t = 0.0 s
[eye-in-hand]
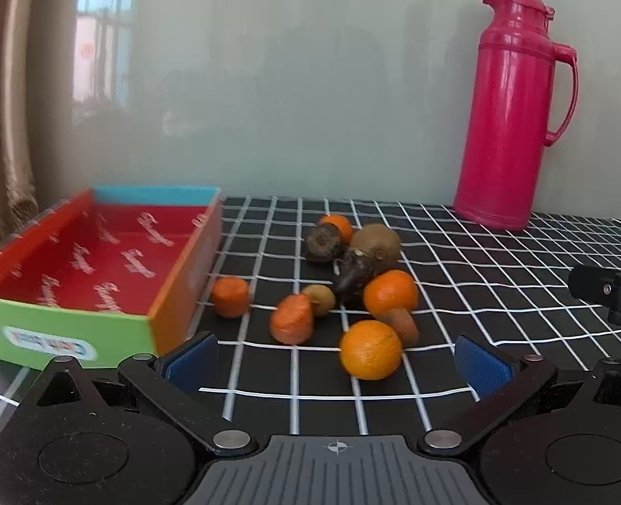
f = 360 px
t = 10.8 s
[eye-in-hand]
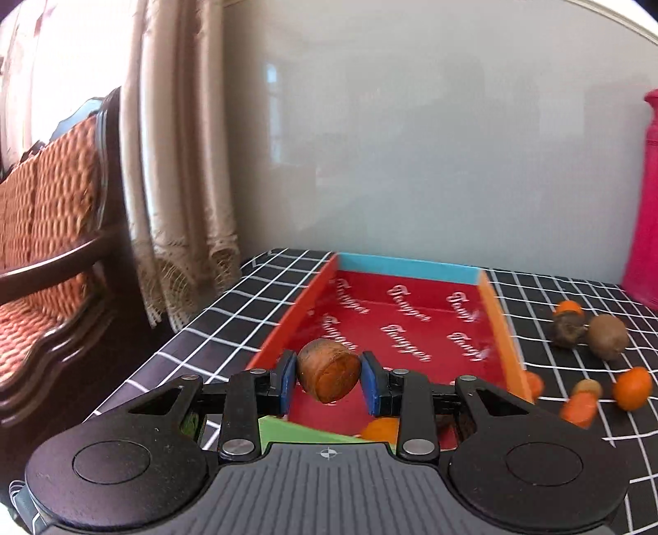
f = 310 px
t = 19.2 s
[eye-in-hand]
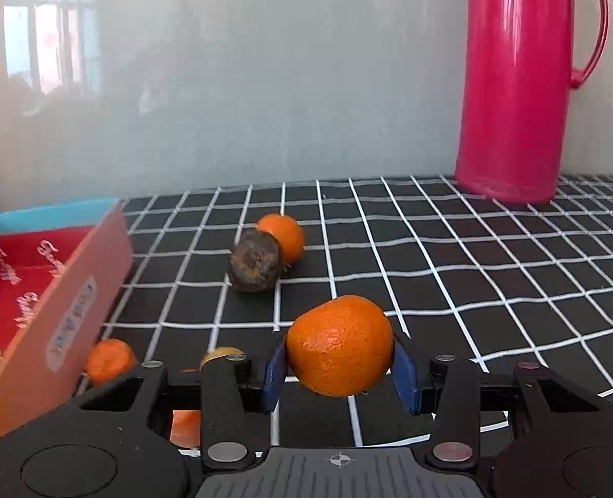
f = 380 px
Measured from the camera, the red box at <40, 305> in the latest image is 6.3 inches away.
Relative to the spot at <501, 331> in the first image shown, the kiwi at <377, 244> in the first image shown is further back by 2.4 inches.
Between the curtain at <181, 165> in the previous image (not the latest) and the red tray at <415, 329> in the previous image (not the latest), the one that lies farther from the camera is the curtain.
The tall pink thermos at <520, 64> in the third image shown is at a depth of 12.6 inches.
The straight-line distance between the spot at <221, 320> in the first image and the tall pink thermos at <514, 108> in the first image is 18.4 inches.
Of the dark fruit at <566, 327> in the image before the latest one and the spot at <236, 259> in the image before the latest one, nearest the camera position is the dark fruit at <566, 327> in the image before the latest one.
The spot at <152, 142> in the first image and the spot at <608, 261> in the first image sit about 29.3 inches from each other.
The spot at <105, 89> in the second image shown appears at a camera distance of 20.9 inches.
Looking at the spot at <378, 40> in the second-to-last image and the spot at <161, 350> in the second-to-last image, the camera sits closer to the spot at <161, 350> in the second-to-last image.
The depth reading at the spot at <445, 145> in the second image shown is 17.0 inches.
